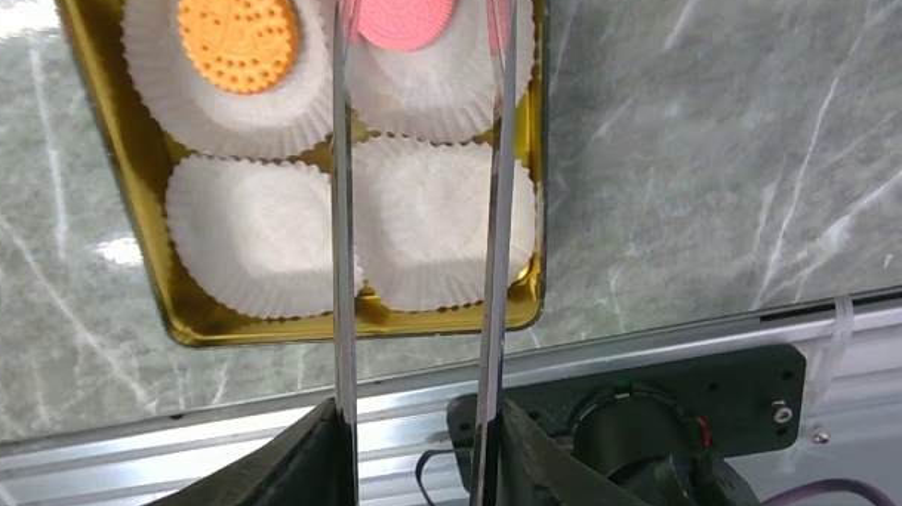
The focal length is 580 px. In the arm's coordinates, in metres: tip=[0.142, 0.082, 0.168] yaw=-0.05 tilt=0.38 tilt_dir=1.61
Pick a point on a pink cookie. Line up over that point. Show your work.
Pink cookie: at (400, 19)
Spot straight below the gripper: (443, 227)
Gap right in the image ≈ -0.017 m
Gap up in the image ≈ 0.090 m
Image right, in the arm's axes = (cos(yaw), sin(yaw)) = (cos(-0.05), sin(-0.05)) = (0.999, -0.050)
Image up, in the arm's axes = (-sin(yaw), cos(yaw)) = (0.050, 0.999)
Move = gap right * image right + gap up * image up = -0.017 * (0.999, -0.050) + 0.090 * (0.050, 0.999) = (-0.012, 0.091) m
Target = tip + move = (0.142, 0.082) + (-0.012, 0.091) = (0.130, 0.173) m
Distance to move = sqrt((-0.012)^2 + 0.091^2) = 0.092 m
Lined up before the move (within 0.02 m)? 0.092 >= 0.02, so no
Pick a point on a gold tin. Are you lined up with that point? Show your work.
Gold tin: at (147, 153)
Spot straight below the gripper: (443, 227)
Gap right in the image ≈ -0.125 m
Gap up in the image ≈ 0.042 m
Image right, in the arm's axes = (cos(yaw), sin(yaw)) = (cos(-0.05), sin(-0.05)) = (0.999, -0.050)
Image up, in the arm's axes = (-sin(yaw), cos(yaw)) = (0.050, 0.999)
Move = gap right * image right + gap up * image up = -0.125 * (0.999, -0.050) + 0.042 * (0.050, 0.999) = (-0.123, 0.048) m
Target = tip + move = (0.142, 0.082) + (-0.123, 0.048) = (0.019, 0.130) m
Distance to move = sqrt((-0.123)^2 + 0.048^2) = 0.132 m
Lined up (within 0.02 m)? 0.132 >= 0.02, so no
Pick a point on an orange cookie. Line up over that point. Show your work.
Orange cookie: at (239, 33)
Spot straight below the gripper: (443, 227)
Gap right in the image ≈ -0.081 m
Gap up in the image ≈ 0.086 m
Image right, in the arm's axes = (cos(yaw), sin(yaw)) = (cos(-0.05), sin(-0.05)) = (0.999, -0.050)
Image up, in the arm's axes = (-sin(yaw), cos(yaw)) = (0.050, 0.999)
Move = gap right * image right + gap up * image up = -0.081 * (0.999, -0.050) + 0.086 * (0.050, 0.999) = (-0.077, 0.090) m
Target = tip + move = (0.142, 0.082) + (-0.077, 0.090) = (0.065, 0.172) m
Distance to move = sqrt((-0.077)^2 + 0.090^2) = 0.118 m
Lined up before the move (within 0.02 m)? 0.118 >= 0.02, so no
